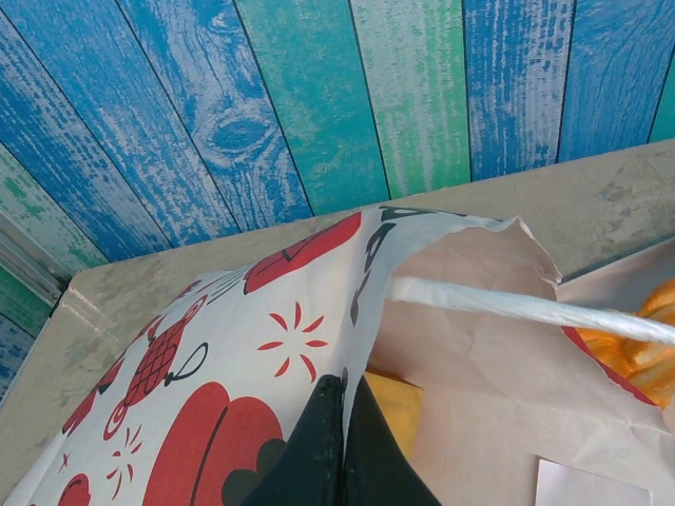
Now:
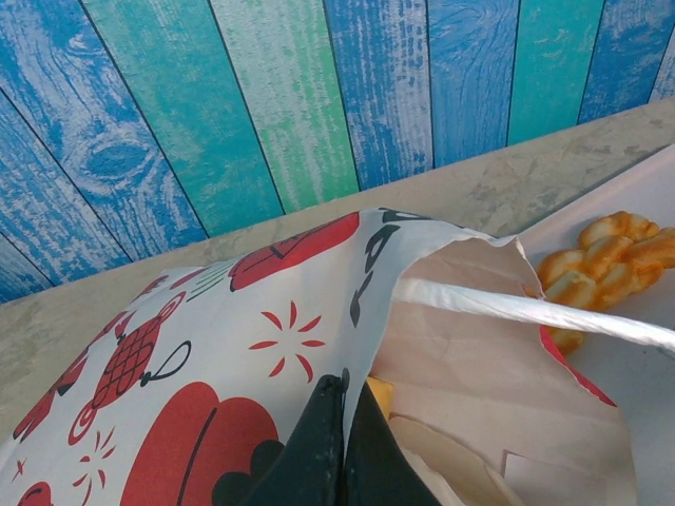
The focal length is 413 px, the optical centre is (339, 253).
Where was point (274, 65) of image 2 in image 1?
[401, 45]
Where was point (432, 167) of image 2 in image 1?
[555, 161]
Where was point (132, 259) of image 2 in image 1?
[241, 230]
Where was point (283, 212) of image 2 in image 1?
[389, 196]
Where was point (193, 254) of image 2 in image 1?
[298, 230]
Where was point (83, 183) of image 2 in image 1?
[208, 155]
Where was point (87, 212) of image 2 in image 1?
[207, 182]
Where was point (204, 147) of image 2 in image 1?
[320, 126]
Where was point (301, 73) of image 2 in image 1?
[427, 54]
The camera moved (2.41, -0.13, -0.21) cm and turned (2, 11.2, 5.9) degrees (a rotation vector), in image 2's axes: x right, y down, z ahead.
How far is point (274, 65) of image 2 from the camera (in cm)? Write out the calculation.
In image 1: (401, 45)
Lens distortion: small
Without the rotation = (401, 45) rotated by (-2, -11.2, -5.9) degrees = (299, 63)
Shift in x = 299 - 274 = 25 px
Pixels from centre = 299 - 339 = -40 px
Depth = (focal length * move right - pixels from centre * move ahead) / shift = (413 * 2.41 - (-40) * (-0.21)) / 25 = (995.33 - 8.4) / 25 = 986.93 / 25 = 39.5 cm
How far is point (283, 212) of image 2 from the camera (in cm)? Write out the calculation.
In image 1: (389, 196)
Lens distortion: small
Without the rotation = (389, 196) rotated by (-2, -11.2, -5.9) degrees = (303, 210)
Shift in x = 303 - 283 = 20 px
Pixels from centre = 303 - 339 = -36 px
Depth = (focal length * move right - pixels from centre * move ahead) / shift = (413 * 2.41 - (-36) * (-0.21)) / 20 = (995.33 - 7.56) / 20 = 987.77 / 20 = 49.4 cm
